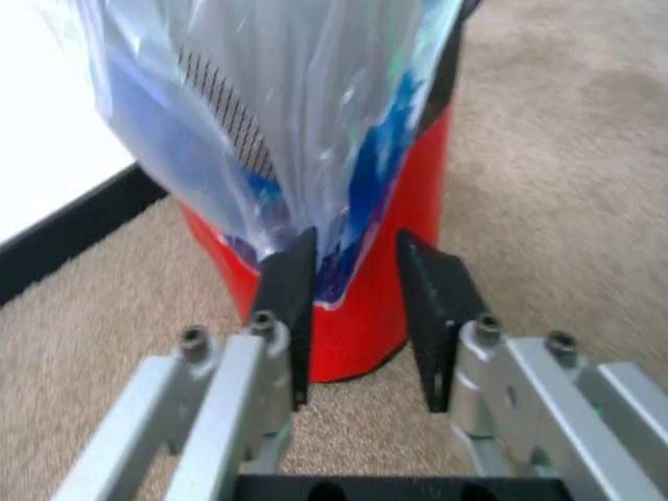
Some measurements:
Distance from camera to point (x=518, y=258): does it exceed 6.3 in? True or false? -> True
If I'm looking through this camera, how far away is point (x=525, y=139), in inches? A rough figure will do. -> 16 in
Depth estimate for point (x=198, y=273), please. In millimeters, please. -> 367 mm
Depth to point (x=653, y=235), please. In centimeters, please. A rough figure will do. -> 30 cm
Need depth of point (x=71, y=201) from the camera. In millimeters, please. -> 393 mm
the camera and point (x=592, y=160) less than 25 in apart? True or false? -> True
